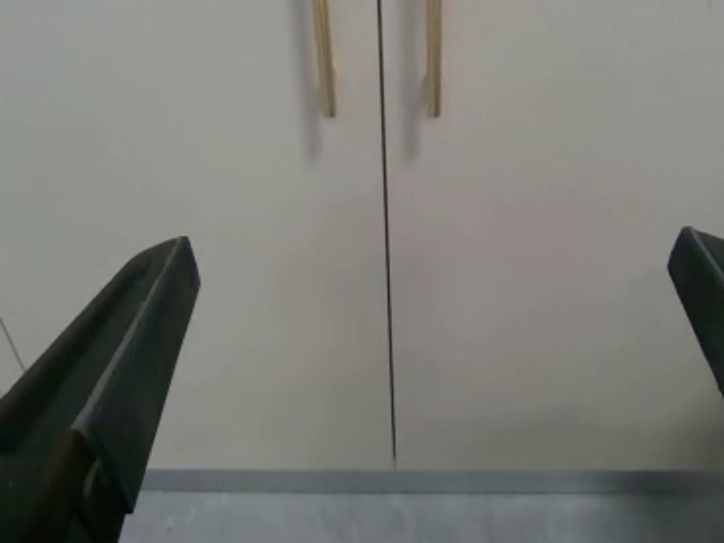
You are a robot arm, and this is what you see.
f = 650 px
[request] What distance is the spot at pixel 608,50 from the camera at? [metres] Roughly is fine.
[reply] 0.47 metres
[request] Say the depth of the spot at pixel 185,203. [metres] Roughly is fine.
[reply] 0.57 metres
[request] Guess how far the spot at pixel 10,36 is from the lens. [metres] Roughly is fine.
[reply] 0.50 metres
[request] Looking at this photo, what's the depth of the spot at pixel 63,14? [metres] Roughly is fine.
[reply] 0.49 metres
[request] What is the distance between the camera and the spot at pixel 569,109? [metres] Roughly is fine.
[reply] 0.50 metres
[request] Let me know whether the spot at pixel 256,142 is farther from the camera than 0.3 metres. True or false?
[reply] true
